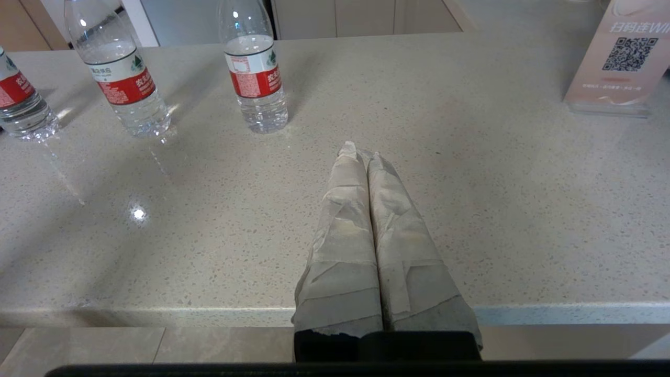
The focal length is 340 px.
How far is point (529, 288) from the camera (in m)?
0.297
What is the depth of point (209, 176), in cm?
42.1
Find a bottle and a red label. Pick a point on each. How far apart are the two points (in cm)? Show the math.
Bottle: pixel (245, 28), depth: about 38.8 cm
Red label: pixel (259, 84), depth: about 42.2 cm
Difference in the image plane: about 5.5 cm
Depth difference = 42.2 - 38.8 = 3.4 cm
Straight-line distance = sqrt(difference in the image plane^2 + depth difference^2) = sqrt(5.5^2 + 3.4^2) = 6.5 cm
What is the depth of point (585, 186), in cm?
37.7
